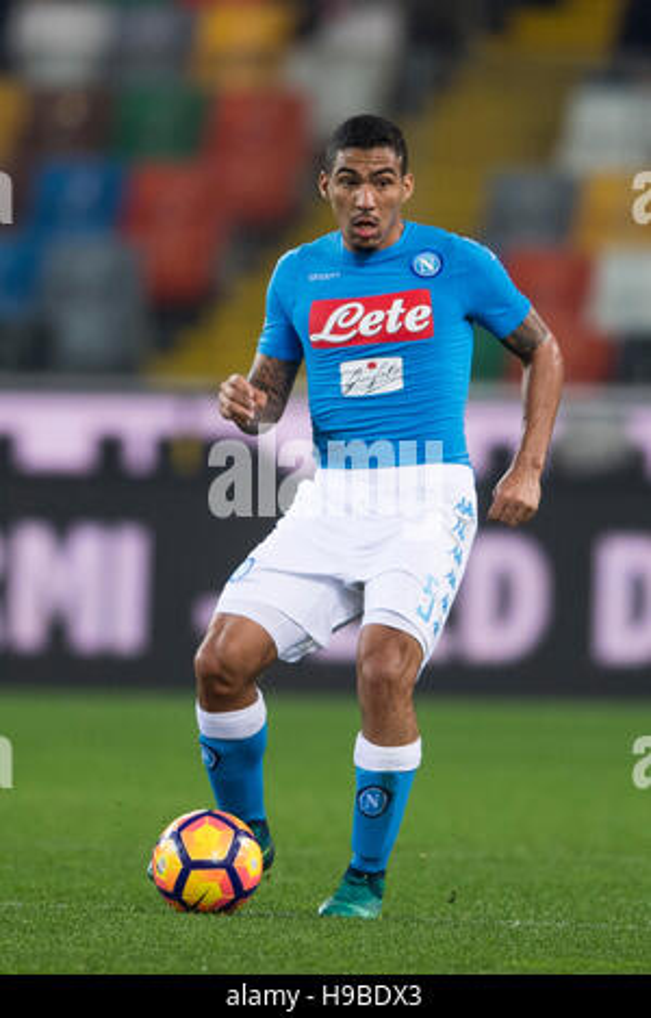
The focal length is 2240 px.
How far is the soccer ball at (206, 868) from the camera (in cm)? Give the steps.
Edges: (149, 863), (263, 863)
True size ≈ 30.1 cm
Size in pixels = 263 - 149 = 114 px
Depth = focal length · true size / size in pixels = 2240 · 30.1 / 114 = 591.4 cm
